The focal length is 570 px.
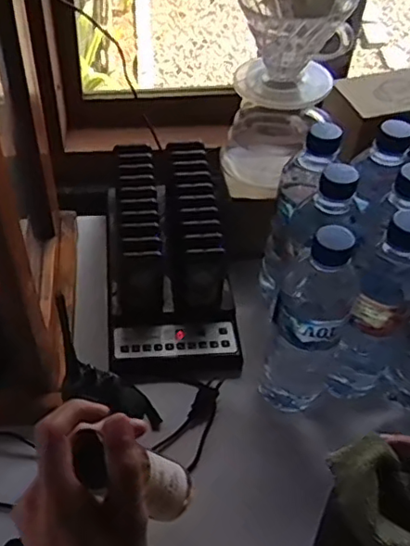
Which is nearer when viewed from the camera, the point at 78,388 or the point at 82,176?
the point at 78,388

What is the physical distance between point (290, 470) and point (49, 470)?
35.9cm

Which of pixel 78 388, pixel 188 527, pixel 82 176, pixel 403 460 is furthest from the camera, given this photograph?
pixel 82 176

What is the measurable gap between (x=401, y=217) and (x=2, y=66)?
0.369 meters

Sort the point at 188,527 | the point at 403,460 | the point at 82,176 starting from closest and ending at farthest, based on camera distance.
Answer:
the point at 403,460, the point at 188,527, the point at 82,176

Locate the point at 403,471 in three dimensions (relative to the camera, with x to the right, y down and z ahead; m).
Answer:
(0.119, 0.123, 0.367)

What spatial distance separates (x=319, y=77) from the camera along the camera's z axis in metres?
0.665

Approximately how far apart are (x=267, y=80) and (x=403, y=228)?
9.94 inches

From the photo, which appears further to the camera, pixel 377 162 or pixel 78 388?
pixel 377 162

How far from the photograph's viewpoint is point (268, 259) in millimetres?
701

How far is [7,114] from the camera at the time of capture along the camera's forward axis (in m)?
0.542

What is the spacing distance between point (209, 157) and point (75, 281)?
22.6cm

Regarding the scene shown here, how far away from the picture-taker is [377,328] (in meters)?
0.540

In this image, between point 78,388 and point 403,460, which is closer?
point 403,460

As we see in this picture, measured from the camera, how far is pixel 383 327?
54.0cm

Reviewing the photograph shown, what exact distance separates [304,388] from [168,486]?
31.9cm

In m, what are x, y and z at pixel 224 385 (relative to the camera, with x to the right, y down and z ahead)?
(0.020, 0.124, 0.633)

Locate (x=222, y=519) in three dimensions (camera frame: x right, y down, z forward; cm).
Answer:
(1.6, 23.9, 54.8)

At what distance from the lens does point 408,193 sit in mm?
539

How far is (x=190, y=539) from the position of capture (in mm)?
521

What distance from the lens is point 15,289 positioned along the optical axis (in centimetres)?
46.9

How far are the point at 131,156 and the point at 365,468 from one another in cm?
49.1

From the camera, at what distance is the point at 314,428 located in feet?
2.004
